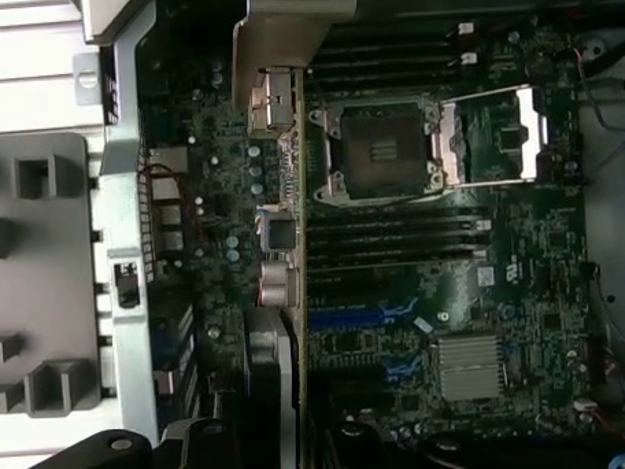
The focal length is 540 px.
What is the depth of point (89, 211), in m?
0.405
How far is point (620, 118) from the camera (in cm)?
39.6
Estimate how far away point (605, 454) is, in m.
0.376
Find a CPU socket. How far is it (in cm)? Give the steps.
Location: (388, 152)
Edges: (323, 155), (449, 146)
Size in pixels = sqrt((449 - 323)^2 + (155 - 146)^2) = 126 px
Real size: about 8.8 cm
Distance = focal length * real size / size in pixels = 540 * 8.8 / 126 = 37.7 cm
